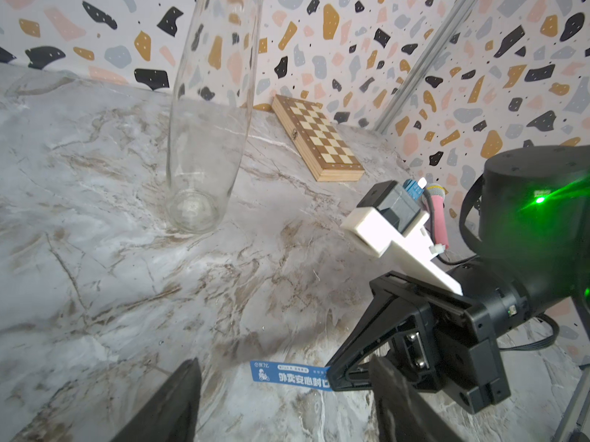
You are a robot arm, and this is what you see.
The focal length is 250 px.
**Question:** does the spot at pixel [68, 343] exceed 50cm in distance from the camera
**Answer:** No.

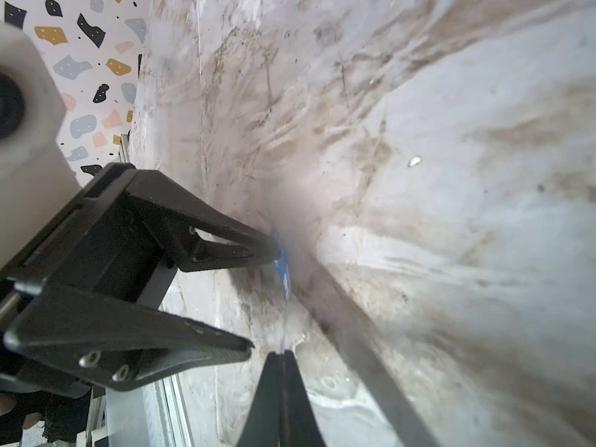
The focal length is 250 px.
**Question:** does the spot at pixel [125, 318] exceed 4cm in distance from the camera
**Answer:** Yes.

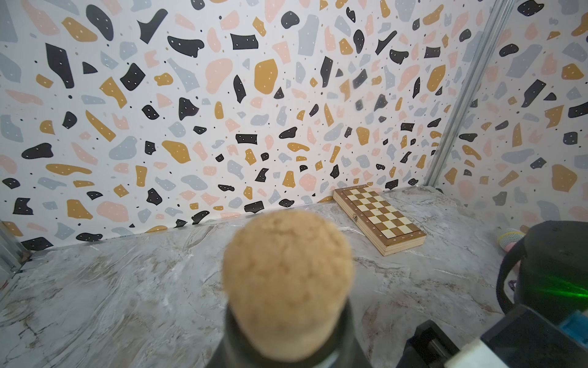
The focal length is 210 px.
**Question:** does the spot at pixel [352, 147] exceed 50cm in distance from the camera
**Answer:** Yes.

